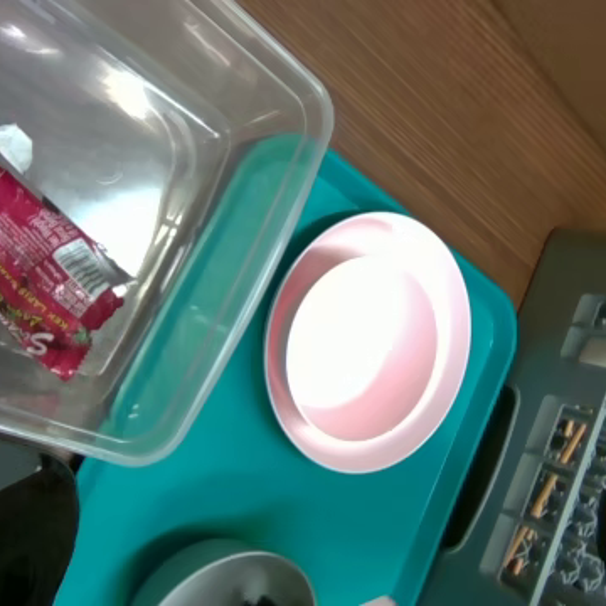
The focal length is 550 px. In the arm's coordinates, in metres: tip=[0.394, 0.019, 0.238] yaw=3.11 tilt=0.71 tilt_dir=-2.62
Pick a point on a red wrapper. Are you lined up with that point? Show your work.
Red wrapper: at (37, 263)
Going straight down, the gripper lands at: (81, 333)
Gap right in the image ≈ -0.017 m
Gap up in the image ≈ 0.035 m
Image right, in the arm's axes = (cos(yaw), sin(yaw)) = (cos(3.11), sin(3.11)) = (-1.000, 0.032)
Image up, in the arm's axes = (-sin(yaw), cos(yaw)) = (-0.032, -1.000)
Move = gap right × image right + gap up × image up = -0.017 × (-1.000, 0.032) + 0.035 × (-0.032, -1.000) = (0.016, -0.036) m
New position = tip + move = (0.394, 0.019) + (0.016, -0.036) = (0.410, -0.017) m
Distance to move = √(0.016² + (-0.036)²) = 0.039 m
Lined up (within 0.02 m)? 0.039 ≥ 0.02, so no
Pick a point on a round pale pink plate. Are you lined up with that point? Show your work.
Round pale pink plate: at (359, 421)
Going straight down, the gripper lands at: (81, 333)
Gap right in the image ≈ 0.189 m
Gap up in the image ≈ -0.084 m
Image right, in the arm's axes = (cos(yaw), sin(yaw)) = (cos(3.11), sin(3.11)) = (-1.000, 0.032)
Image up, in the arm's axes = (-sin(yaw), cos(yaw)) = (-0.032, -1.000)
Move = gap right × image right + gap up × image up = 0.189 × (-1.000, 0.032) + (-0.084) × (-0.032, -1.000) = (-0.186, 0.090) m
New position = tip + move = (0.394, 0.019) + (-0.186, 0.090) = (0.208, 0.109) m
Distance to move = √((-0.186)² + 0.090²) = 0.207 m
Lined up (within 0.02 m)? 0.207 ≥ 0.02, so no
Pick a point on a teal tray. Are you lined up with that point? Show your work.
Teal tray: at (356, 524)
Going straight down, the gripper lands at: (81, 333)
Gap right in the image ≈ 0.194 m
Gap up in the image ≈ -0.169 m
Image right, in the arm's axes = (cos(yaw), sin(yaw)) = (cos(3.11), sin(3.11)) = (-1.000, 0.032)
Image up, in the arm's axes = (-sin(yaw), cos(yaw)) = (-0.032, -1.000)
Move = gap right × image right + gap up × image up = 0.194 × (-1.000, 0.032) + (-0.169) × (-0.032, -1.000) = (-0.189, 0.175) m
New position = tip + move = (0.394, 0.019) + (-0.189, 0.175) = (0.205, 0.194) m
Distance to move = √((-0.189)² + 0.175²) = 0.258 m
Lined up (within 0.02 m)? 0.258 ≥ 0.02, so no
